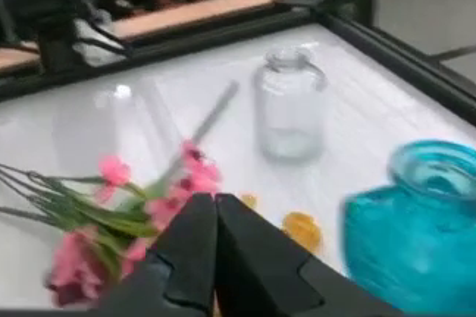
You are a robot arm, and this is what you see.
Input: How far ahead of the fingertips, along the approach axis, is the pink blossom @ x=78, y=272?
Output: 16.9 cm more.
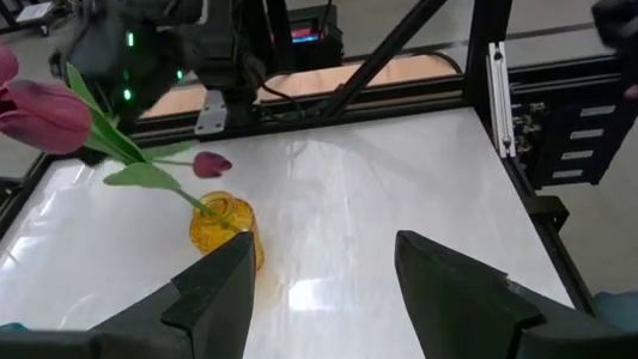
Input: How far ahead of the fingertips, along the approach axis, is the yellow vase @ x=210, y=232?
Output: 26.1 cm more.
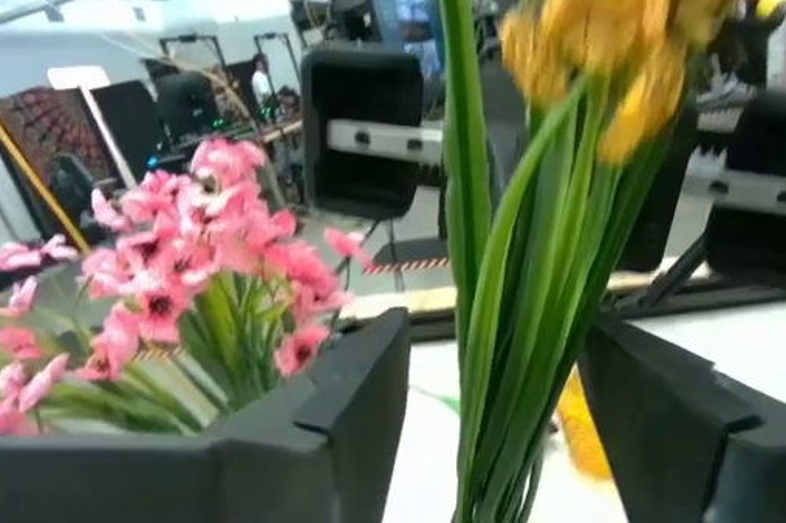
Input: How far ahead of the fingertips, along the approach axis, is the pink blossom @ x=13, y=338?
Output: 12.3 cm more.
